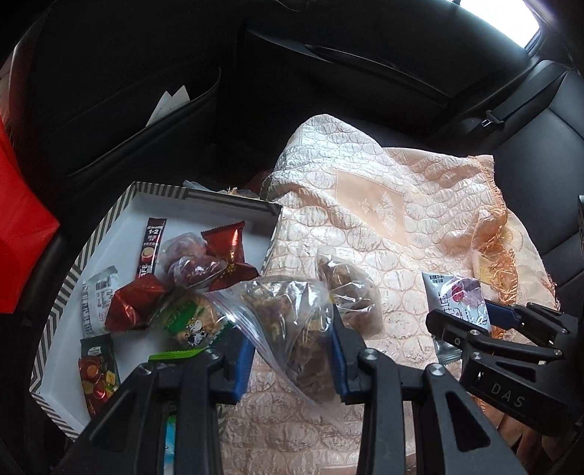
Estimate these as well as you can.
camera depth of the spot at pixel (264, 216): 0.263 m
the spot at pixel (391, 369) or the spot at pixel (121, 192) farther away: the spot at pixel (121, 192)
the spot at pixel (235, 208) to the spot at pixel (174, 241) depth separation: 0.063 m
the spot at pixel (393, 424) range from camera: 0.040 m
distance from camera to the spot at pixel (374, 109): 0.512 m
distance the spot at pixel (235, 208) to the spot at pixel (393, 424): 0.254 m
